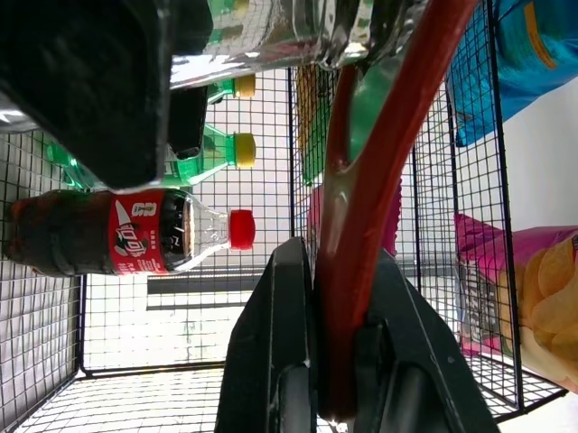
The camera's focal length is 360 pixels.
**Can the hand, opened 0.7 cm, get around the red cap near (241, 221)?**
No

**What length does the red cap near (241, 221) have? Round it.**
~3 cm

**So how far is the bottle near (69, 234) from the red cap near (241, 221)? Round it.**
~11 cm

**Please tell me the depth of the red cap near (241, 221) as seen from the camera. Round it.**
~24 cm

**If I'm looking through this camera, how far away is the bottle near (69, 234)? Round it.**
~22 cm

